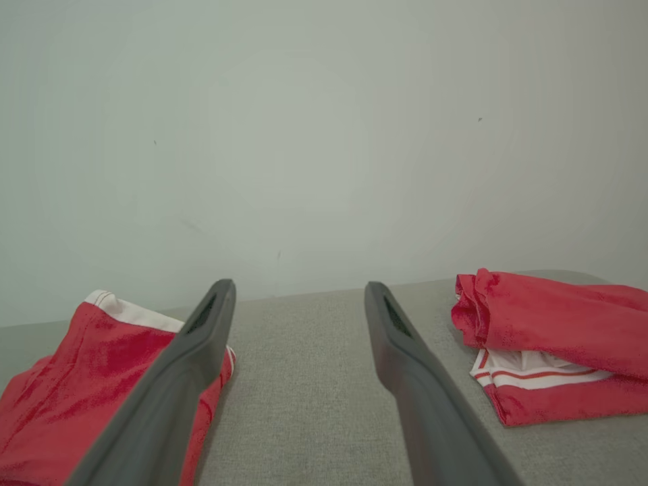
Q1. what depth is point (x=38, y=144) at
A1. Roughly 613 mm.

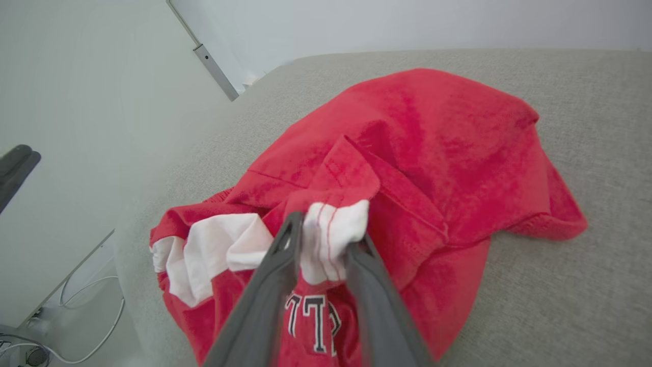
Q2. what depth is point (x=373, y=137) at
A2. Roughly 139 mm.

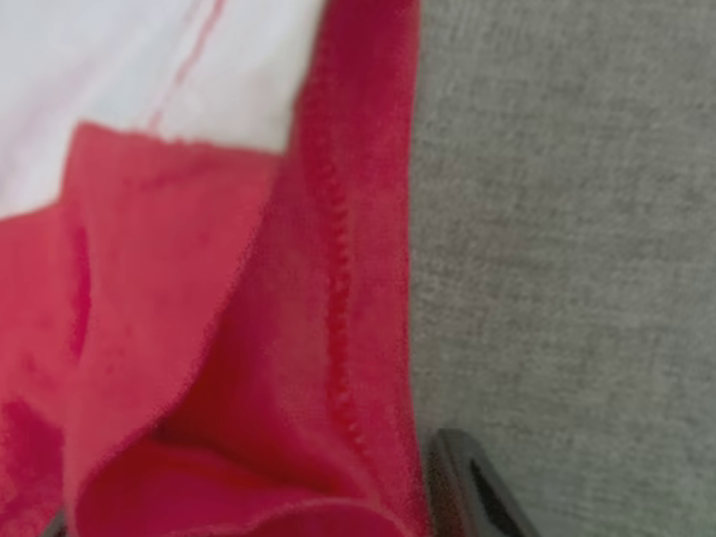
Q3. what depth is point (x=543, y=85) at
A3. Roughly 114 mm.

